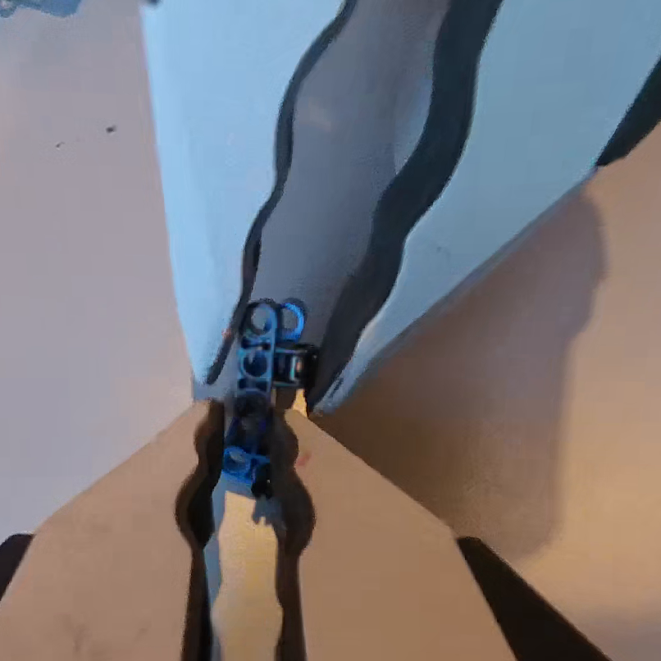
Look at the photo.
Query: Can you tell how far pixel 635,311 is from the camera?
a: 283 mm
b: 107 mm
c: 174 mm
d: 65 mm
Result: c
Query: Is pixel 35,79 set back farther from the camera than pixel 518,465?
a: No
b: Yes
Result: b
Query: Along the viewing direction, how far away is pixel 91,50?
a: 28 mm
b: 53 mm
c: 101 mm
d: 193 mm
Result: d
Query: Between pixel 29,464 and pixel 436,306, which is at greater depth?
a: pixel 436,306
b: pixel 29,464
Result: b
Query: Depth estimate for pixel 99,542, please.
a: 86 mm
b: 710 mm
c: 173 mm
d: 351 mm
Result: a
Query: Roughly how far is pixel 99,542 from pixel 91,50 in the actual scene?
a: 152 mm
b: 104 mm
Result: a
